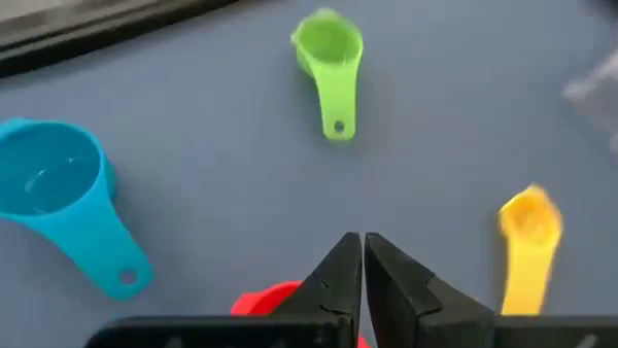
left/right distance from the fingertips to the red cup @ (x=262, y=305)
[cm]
left 5.8
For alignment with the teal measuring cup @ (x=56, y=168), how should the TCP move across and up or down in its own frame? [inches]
left 9.4 and down 0.9
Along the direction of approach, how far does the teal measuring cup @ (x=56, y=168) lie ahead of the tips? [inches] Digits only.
6.5
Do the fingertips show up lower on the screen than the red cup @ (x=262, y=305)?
no
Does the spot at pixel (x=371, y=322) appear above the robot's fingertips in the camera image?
no
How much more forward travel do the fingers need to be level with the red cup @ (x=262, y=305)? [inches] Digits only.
3.5
